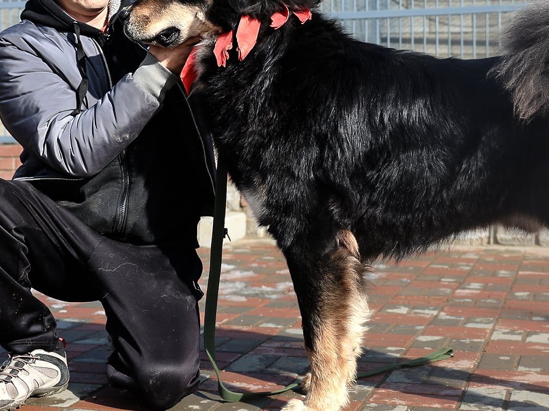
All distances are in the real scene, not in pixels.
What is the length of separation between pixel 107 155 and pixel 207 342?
2.64ft

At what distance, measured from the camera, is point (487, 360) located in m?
3.40

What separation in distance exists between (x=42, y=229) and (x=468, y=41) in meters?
4.78

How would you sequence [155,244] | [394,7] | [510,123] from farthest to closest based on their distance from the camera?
[394,7]
[155,244]
[510,123]

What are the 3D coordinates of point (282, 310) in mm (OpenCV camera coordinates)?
(53, 594, 4559)

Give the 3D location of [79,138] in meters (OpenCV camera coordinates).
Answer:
(-0.69, -0.24, 2.88)

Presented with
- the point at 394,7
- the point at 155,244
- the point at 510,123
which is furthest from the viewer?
the point at 394,7

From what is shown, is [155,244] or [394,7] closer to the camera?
[155,244]

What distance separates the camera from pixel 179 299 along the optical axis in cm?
310

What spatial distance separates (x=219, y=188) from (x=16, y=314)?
0.90 m

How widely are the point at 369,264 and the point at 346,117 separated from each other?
600mm

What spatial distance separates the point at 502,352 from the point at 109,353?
1.76 meters

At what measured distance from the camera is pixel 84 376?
3366 mm

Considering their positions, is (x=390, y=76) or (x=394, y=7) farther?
(x=394, y=7)

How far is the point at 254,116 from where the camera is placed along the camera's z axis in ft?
9.35

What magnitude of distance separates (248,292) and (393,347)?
62.2 inches

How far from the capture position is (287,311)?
4.53 meters

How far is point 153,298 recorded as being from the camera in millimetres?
3062

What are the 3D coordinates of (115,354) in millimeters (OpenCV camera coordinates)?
(-575, 546, 3021)

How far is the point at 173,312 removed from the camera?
307cm

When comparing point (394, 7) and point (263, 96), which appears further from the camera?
point (394, 7)

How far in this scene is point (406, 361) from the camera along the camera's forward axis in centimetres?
342

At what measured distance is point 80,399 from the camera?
10.1ft
